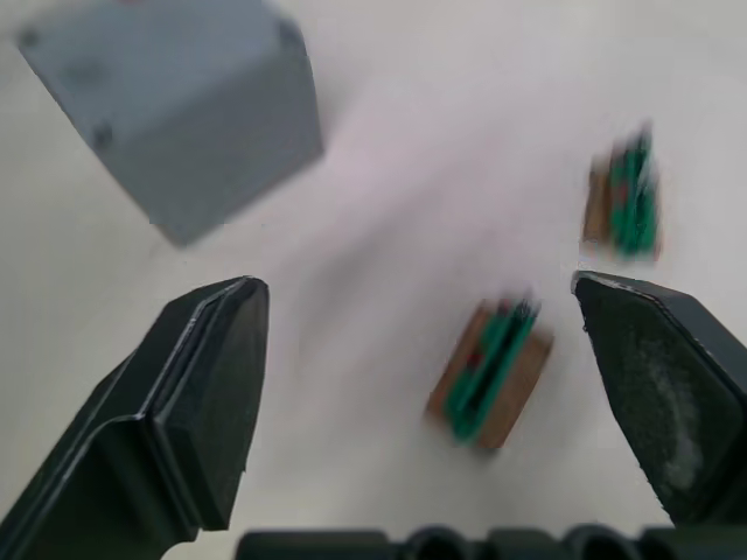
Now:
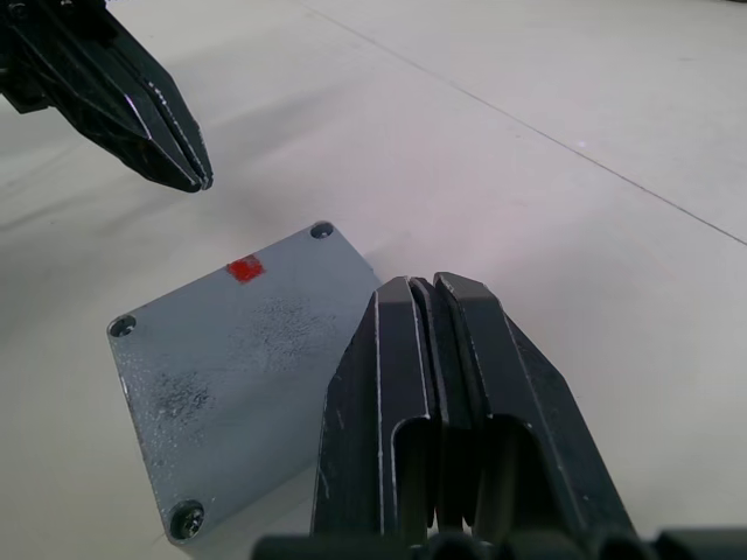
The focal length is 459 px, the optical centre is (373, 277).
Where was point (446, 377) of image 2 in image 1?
on the gripper
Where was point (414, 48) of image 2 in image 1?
out of view
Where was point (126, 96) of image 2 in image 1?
out of view
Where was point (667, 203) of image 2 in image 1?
out of view
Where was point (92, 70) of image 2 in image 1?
out of view
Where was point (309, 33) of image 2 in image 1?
out of view
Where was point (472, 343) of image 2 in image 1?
on the gripper
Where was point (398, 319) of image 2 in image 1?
on the gripper
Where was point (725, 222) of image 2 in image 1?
out of view
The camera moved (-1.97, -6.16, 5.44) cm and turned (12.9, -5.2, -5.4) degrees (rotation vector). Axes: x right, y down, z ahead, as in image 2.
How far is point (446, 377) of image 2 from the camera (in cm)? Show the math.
Match in image 1: it moves with the camera, so can't triangulate
Depth ≈ 6.5 cm
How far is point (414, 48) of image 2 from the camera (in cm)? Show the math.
Match in image 1: out of view, so can't triangulate
Depth ≈ 33.6 cm
